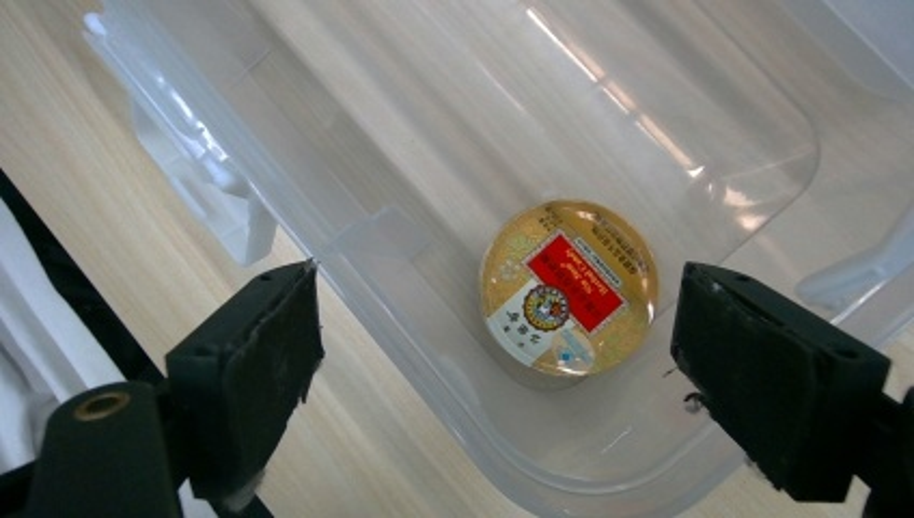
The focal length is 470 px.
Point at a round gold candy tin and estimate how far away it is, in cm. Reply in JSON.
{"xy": [570, 273], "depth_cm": 17.9}
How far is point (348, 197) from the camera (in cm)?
21.7
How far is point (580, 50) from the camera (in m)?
0.212
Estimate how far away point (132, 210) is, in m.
0.225
